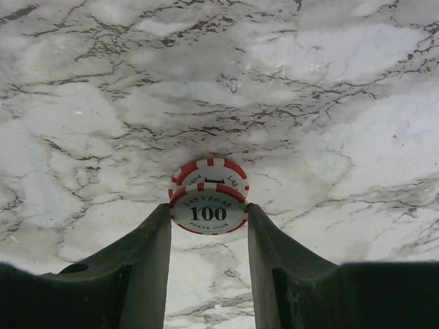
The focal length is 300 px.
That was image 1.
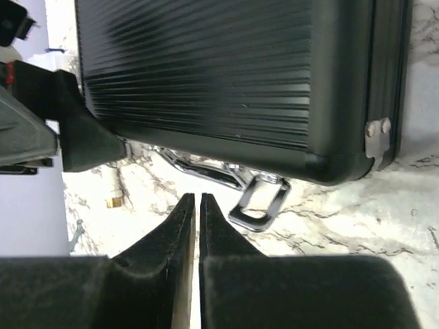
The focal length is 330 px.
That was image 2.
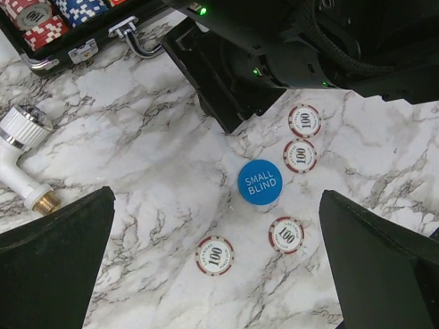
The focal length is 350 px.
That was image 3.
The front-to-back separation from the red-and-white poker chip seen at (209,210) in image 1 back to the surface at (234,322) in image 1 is 5.3 inches.
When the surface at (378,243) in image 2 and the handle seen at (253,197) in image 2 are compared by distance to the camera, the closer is the surface at (378,243) in image 2.
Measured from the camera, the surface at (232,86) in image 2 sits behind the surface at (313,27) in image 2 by 1.5 inches.
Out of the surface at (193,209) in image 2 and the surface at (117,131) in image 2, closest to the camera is the surface at (193,209) in image 2.
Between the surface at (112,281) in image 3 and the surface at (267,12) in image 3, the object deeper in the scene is the surface at (112,281) in image 3.
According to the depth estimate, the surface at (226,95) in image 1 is 5.5 inches from the camera.
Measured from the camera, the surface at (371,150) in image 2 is 5.2 inches away.
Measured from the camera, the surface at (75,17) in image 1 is 4.5 inches away.
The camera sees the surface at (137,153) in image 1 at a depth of 6.1 inches.
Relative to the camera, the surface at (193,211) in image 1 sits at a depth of 5.8 inches.
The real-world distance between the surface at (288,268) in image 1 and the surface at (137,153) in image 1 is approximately 4.2 inches.
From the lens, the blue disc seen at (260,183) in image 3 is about 15.0 inches away.
